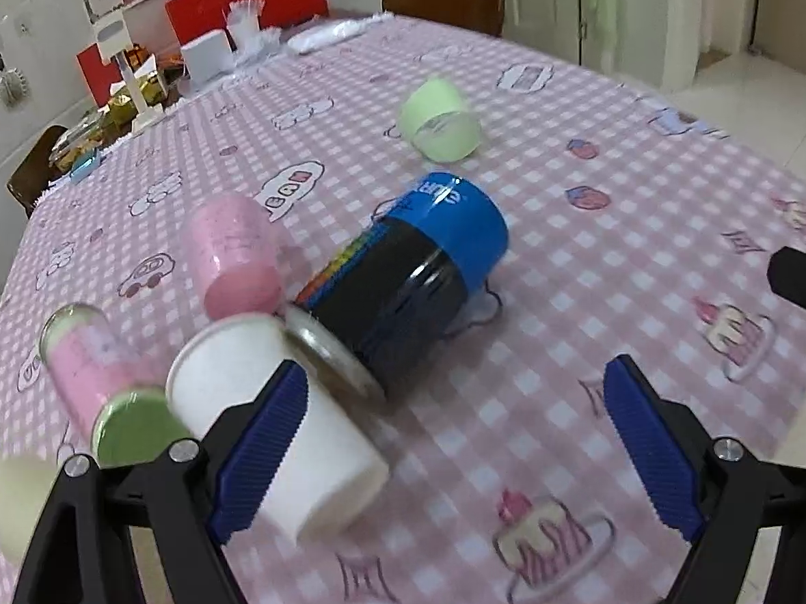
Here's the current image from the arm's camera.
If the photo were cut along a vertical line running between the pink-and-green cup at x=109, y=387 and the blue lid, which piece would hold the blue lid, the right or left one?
right
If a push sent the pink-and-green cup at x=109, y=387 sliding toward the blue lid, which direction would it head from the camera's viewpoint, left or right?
right
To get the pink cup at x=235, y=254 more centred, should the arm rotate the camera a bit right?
no
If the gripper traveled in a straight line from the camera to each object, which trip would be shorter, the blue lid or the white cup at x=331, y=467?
the white cup
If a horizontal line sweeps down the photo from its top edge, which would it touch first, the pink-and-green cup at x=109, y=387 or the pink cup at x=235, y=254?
the pink cup
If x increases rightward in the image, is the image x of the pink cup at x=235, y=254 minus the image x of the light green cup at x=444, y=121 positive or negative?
negative
